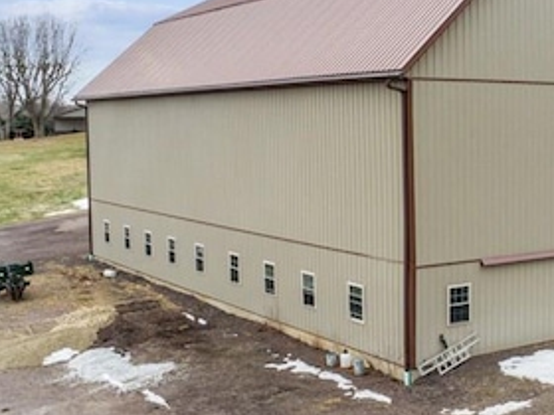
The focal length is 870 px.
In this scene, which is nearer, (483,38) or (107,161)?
(483,38)

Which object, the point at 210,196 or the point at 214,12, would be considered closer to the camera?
the point at 210,196

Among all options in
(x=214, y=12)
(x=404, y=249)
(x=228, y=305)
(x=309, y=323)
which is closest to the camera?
(x=404, y=249)

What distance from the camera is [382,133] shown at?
16.8 meters

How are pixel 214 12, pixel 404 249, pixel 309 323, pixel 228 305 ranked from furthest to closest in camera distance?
1. pixel 214 12
2. pixel 228 305
3. pixel 309 323
4. pixel 404 249

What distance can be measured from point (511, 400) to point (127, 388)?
763cm

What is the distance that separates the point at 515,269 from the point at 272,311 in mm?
6324

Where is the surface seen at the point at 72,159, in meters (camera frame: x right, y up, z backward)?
(-14.48, 3.55, -65.58)

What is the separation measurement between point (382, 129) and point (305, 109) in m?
2.97

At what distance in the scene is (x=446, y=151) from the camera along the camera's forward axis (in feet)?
54.4

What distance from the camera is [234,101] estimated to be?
73.8ft

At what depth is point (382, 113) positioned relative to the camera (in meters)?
16.7

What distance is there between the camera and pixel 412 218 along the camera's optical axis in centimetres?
1622

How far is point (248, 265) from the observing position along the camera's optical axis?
22.3m

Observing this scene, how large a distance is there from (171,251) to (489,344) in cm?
1215

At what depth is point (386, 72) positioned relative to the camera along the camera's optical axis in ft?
52.6

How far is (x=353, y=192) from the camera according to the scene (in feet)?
58.3

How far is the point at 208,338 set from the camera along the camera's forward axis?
21.0m

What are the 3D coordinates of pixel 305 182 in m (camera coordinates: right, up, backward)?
(0.65, 0.55, -19.40)

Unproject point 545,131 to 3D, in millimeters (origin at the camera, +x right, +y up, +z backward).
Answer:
(5605, 1597, -17663)

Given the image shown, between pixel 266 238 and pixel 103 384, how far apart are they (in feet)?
16.7

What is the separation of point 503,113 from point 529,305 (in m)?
4.05

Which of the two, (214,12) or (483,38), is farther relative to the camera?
(214,12)
